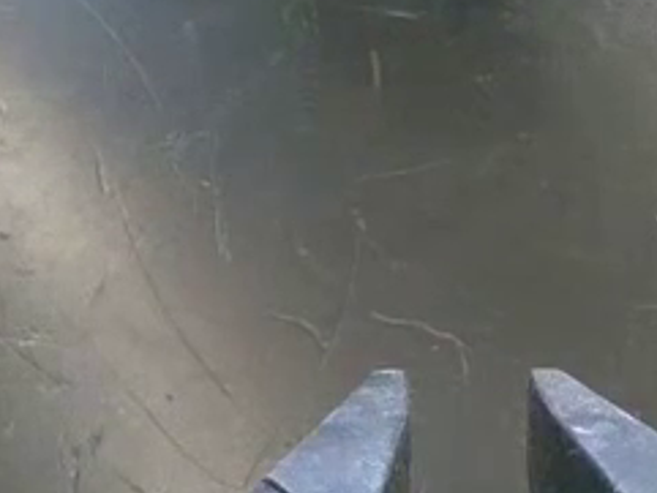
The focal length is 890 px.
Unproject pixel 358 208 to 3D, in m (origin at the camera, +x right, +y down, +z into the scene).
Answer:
(0.008, -0.009, 0.224)

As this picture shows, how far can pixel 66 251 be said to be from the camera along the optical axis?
236 millimetres

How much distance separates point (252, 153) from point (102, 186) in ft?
0.136

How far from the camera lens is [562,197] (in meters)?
0.214

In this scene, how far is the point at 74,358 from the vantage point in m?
0.222

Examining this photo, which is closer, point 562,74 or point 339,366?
point 339,366

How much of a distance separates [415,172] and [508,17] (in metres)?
0.054

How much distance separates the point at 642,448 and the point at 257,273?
150 mm

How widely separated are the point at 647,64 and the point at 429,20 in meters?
0.060

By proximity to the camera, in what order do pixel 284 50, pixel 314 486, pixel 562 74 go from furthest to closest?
1. pixel 284 50
2. pixel 562 74
3. pixel 314 486

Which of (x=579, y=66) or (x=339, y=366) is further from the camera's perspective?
(x=579, y=66)

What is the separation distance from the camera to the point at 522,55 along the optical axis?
0.234 metres

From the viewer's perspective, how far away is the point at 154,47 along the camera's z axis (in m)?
0.259

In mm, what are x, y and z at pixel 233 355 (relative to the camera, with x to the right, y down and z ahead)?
(-23, 26, 214)

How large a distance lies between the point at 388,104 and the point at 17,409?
0.397 ft

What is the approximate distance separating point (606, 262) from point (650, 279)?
0.035 ft

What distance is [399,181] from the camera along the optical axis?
0.225 metres

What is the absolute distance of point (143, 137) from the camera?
0.807 feet

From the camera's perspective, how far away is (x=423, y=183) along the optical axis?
224 mm

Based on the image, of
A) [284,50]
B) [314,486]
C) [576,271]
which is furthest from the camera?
[284,50]

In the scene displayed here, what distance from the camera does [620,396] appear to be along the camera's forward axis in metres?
0.192

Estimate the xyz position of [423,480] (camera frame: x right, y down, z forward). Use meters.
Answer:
(0.021, 0.052, 0.193)
